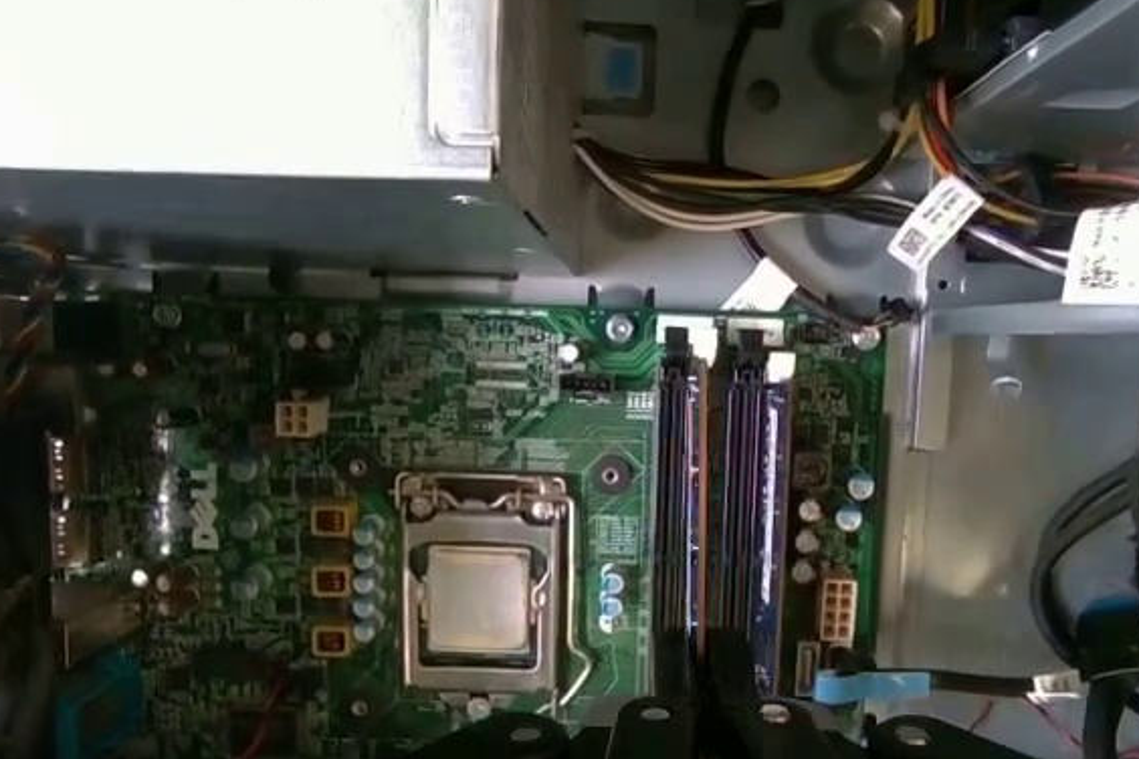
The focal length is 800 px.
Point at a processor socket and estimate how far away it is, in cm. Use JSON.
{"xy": [487, 535], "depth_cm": 23.5}
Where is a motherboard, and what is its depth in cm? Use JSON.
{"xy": [358, 527], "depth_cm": 23.1}
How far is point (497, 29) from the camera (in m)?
0.09
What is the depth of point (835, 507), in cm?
23.6
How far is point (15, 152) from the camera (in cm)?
8.9
